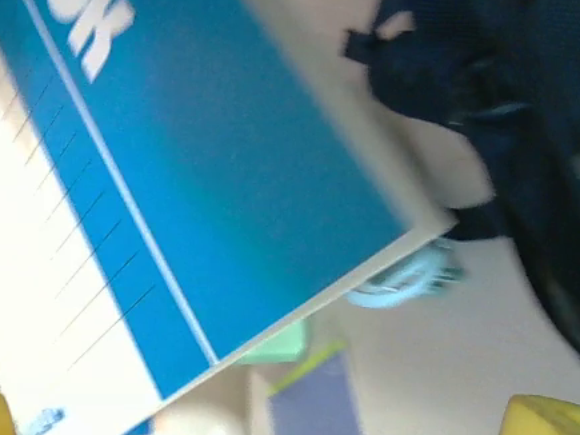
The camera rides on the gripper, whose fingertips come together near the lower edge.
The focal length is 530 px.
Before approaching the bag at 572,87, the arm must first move 4.8 inches right and 1.3 inches up.
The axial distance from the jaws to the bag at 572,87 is 5.5 inches.
